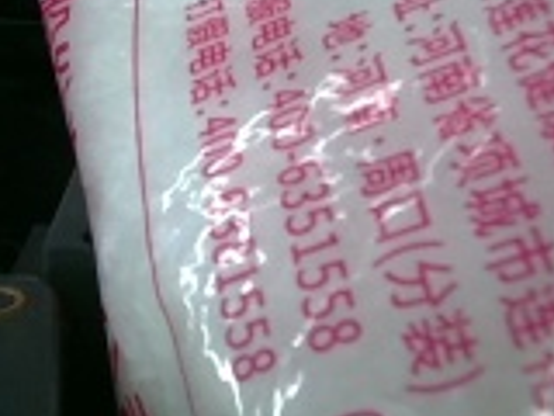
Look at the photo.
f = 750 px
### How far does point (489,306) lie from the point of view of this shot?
0.059 m

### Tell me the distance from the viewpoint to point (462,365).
0.059 m

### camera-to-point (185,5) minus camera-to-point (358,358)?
0.022 m

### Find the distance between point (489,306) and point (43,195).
1.840 m

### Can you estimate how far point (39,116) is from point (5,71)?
0.314 m

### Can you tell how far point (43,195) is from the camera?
1.802 m

